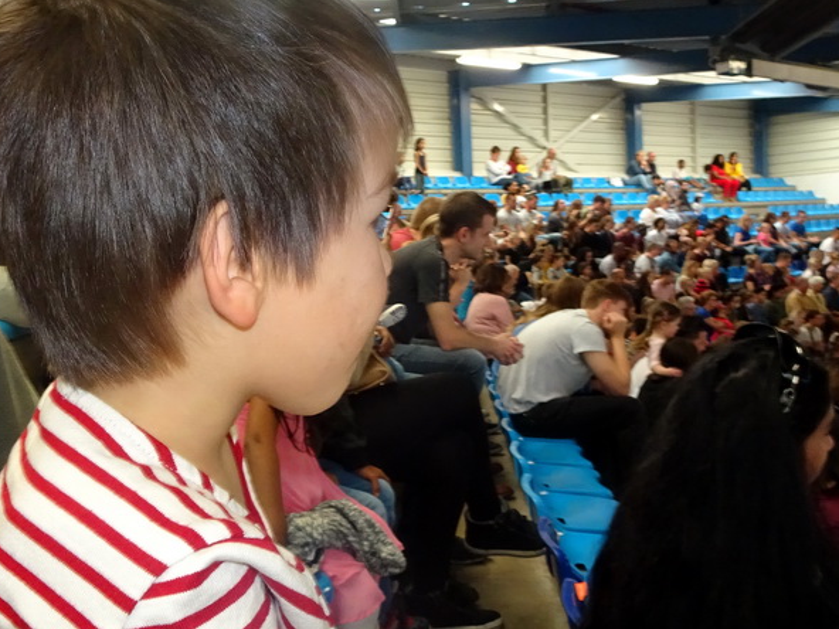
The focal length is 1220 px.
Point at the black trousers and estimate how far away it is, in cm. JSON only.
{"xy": [428, 462], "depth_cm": 329.1}
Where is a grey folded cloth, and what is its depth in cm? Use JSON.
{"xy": [343, 537], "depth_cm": 246.3}
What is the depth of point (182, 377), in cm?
147.1
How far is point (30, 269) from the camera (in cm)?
147.9
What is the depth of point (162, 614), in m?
1.377
